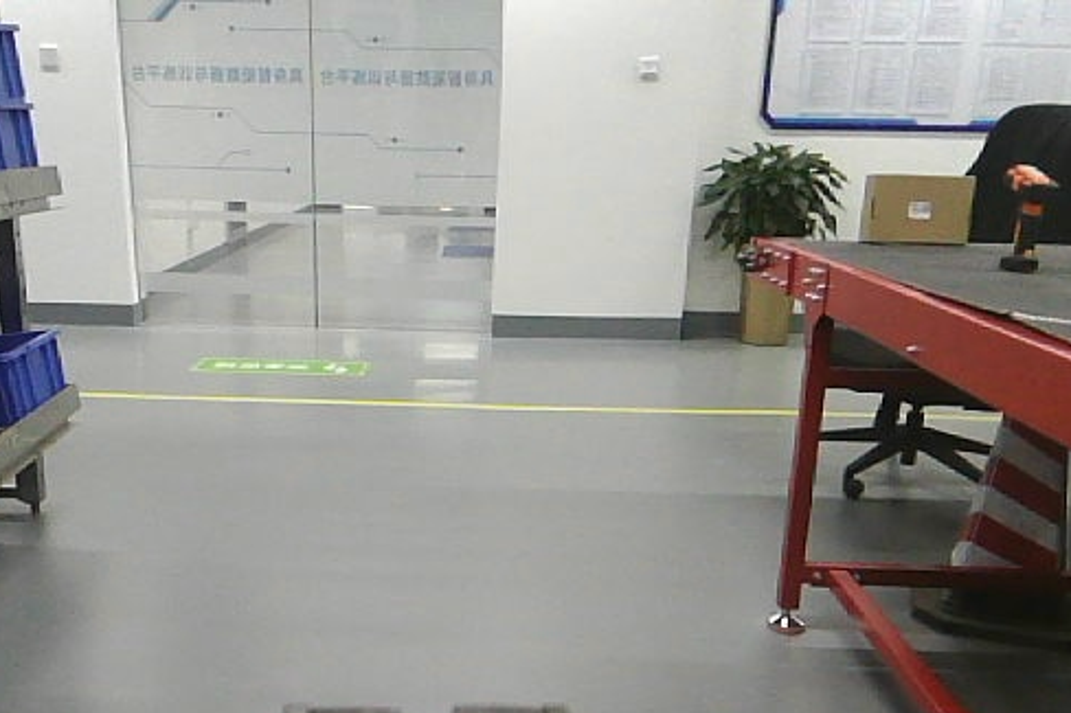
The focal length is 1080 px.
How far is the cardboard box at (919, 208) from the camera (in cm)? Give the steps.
True span ≈ 23.9 cm
Opposite edges: (864, 207), (969, 210)
Span in the image = √((969 - 864)² + (210 - 207)²) = 105 px
Distance from the camera = focal length × true span / span in the image = 1080 × 23.9 / 105 = 245.8 cm
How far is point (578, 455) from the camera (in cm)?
351.7
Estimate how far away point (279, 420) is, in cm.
394.2
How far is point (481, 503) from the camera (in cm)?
308.2
